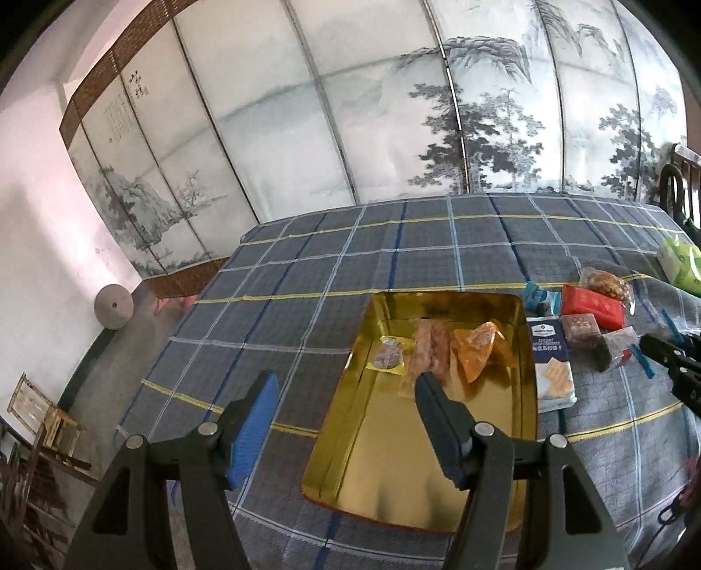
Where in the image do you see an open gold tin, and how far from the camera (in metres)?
(350, 448), 0.234 metres

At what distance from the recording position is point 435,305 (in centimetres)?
30.2

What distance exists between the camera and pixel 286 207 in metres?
1.194

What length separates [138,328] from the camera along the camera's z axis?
1918 millimetres

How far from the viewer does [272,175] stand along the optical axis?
42.61 inches

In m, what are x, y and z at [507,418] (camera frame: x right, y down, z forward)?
(0.154, 0.109, 0.206)

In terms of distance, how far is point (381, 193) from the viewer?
1.077 m

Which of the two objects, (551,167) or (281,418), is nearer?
(281,418)

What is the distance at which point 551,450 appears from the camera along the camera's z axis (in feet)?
0.182

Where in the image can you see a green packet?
(681, 262)

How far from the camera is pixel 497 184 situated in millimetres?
889

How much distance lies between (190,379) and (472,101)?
114.5 cm

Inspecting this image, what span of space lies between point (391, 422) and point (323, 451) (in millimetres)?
75

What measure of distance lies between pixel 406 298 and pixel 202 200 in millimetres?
1342

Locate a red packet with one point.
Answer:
(592,304)

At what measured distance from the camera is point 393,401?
0.260 meters

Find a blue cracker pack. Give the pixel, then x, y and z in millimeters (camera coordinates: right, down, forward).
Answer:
[551, 364], at (211, 62, 211)

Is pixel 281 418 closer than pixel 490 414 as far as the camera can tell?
No

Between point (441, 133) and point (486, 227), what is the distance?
24.54 inches

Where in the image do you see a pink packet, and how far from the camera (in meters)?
[430,351], 0.272 meters

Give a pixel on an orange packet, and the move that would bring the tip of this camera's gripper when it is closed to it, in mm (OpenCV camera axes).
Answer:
(477, 351), offset (128, 12, 105)

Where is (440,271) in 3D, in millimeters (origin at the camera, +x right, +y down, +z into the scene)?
(142, -48, 387)
